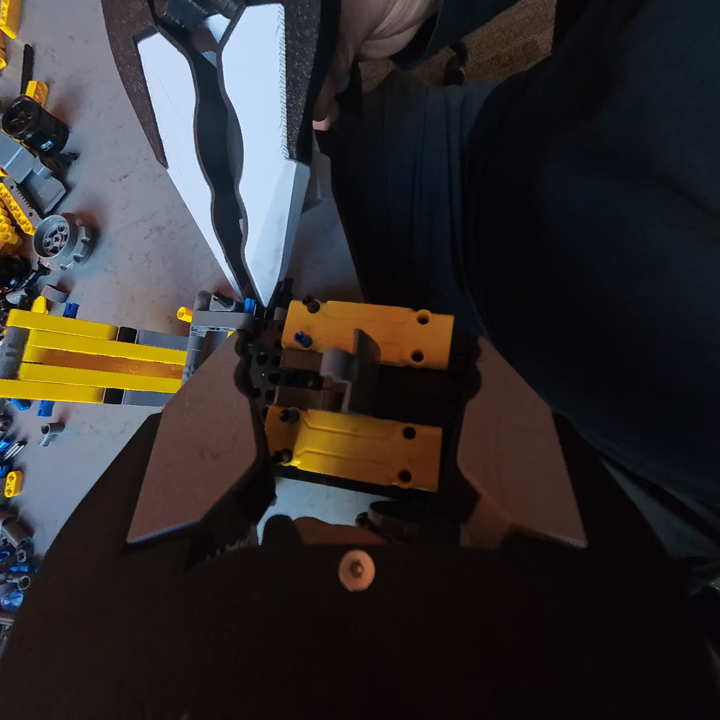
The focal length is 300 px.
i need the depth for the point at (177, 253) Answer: Approx. 19.3 centimetres
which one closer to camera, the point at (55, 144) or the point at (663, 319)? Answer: The point at (663, 319)
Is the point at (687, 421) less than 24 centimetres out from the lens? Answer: Yes
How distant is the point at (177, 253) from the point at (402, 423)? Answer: Approx. 17.9 centimetres
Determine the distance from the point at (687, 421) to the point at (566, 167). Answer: Approx. 13.2 centimetres
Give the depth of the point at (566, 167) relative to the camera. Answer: Approx. 14.5 centimetres
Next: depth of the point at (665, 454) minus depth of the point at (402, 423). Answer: Approx. 4.4 centimetres
